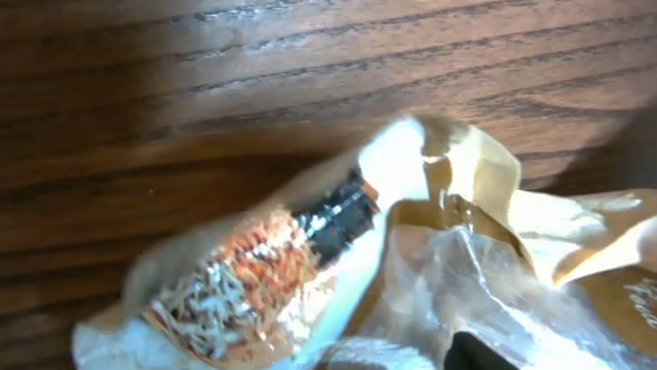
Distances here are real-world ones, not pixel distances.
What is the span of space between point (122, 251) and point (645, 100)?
0.481 feet

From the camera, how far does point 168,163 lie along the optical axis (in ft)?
0.267

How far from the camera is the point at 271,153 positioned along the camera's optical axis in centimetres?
8.9

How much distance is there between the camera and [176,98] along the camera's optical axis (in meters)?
0.079

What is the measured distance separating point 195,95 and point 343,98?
30 millimetres

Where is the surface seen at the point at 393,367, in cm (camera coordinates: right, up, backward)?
(1.4, -3.8, -9.2)

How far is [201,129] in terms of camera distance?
82mm

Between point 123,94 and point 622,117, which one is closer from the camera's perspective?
point 123,94

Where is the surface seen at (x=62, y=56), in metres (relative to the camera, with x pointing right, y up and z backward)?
(-0.043, 0.021, -0.070)

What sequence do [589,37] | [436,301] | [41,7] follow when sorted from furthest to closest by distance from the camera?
[589,37] > [436,301] > [41,7]

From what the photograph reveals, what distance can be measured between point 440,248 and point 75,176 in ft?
0.236

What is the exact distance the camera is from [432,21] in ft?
0.311

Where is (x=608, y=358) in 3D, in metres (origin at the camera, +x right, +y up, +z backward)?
(0.067, -0.042, -0.105)

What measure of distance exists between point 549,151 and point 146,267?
10.6cm

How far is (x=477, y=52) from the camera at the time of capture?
0.102m

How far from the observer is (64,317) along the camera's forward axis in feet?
0.270

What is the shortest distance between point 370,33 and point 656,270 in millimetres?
90

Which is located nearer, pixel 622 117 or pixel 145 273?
pixel 145 273

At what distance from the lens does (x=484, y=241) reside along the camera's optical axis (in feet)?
0.319

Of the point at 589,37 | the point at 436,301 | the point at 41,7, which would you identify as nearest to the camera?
the point at 41,7

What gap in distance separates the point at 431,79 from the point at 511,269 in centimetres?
4.6

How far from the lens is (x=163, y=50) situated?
7.5 cm

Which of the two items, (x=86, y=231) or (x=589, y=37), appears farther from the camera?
(x=589, y=37)
